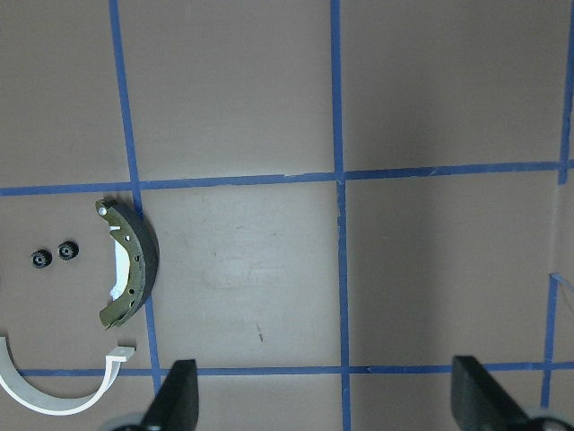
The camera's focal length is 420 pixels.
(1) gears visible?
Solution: Yes.
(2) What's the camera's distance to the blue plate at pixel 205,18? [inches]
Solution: No blue plate in view, so I can't say.
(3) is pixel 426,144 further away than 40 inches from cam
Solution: No.
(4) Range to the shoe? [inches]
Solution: Around 19.2 inches.
